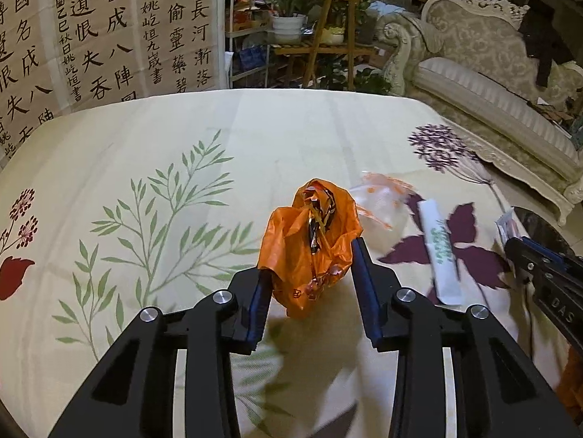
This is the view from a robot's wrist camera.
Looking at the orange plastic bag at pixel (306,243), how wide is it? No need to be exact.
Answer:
4 centimetres
